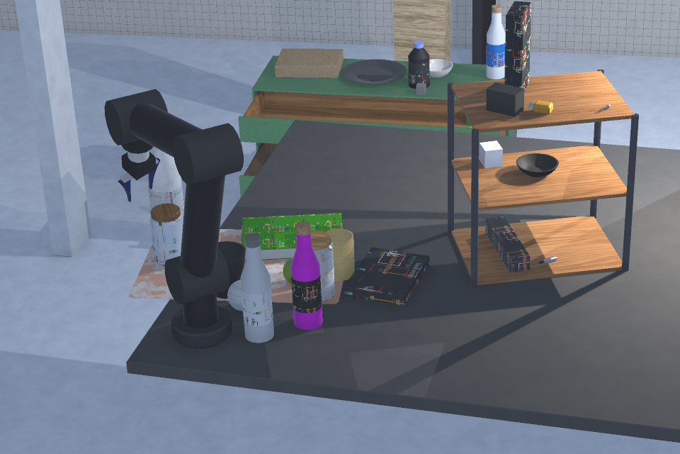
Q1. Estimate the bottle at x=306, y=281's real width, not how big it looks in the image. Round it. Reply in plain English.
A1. A gripper closing on the bottle at x=306, y=281 needs an opening of about 6 cm.

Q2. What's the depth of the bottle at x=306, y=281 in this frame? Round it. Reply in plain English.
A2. The depth at the bottle at x=306, y=281 is 298 cm.

